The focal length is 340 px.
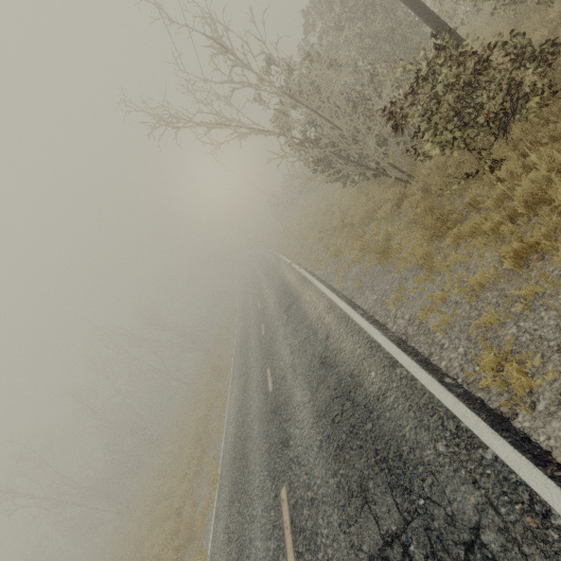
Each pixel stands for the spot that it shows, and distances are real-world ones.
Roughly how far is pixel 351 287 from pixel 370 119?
5551 millimetres

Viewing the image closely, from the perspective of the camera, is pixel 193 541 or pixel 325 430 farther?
pixel 193 541

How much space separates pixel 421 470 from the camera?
14.2 ft

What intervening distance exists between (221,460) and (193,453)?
5274 mm

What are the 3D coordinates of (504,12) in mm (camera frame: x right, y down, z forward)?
(6141, -7373, 9111)

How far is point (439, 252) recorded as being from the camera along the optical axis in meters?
6.99

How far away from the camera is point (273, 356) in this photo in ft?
43.0

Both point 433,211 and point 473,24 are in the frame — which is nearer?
point 433,211

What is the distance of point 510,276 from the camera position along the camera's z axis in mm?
4963

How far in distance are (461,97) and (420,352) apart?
4887 mm

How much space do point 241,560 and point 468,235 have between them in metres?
7.88

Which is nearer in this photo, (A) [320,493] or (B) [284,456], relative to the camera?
(A) [320,493]

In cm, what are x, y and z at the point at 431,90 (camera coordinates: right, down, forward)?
(278, -351, 616)

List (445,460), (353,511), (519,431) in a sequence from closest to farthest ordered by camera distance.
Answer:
(519,431)
(445,460)
(353,511)

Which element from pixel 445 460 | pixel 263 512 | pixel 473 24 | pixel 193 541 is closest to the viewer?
pixel 445 460

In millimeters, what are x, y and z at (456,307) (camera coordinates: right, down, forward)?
(2907, 429, 5658)

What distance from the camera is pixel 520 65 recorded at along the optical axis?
565 cm

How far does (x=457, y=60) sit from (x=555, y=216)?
3.17m

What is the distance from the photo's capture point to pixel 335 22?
14961mm

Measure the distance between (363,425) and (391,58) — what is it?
599 inches

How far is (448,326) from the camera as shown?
18.4 feet

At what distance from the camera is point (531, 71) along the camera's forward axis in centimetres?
543

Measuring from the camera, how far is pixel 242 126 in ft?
33.2
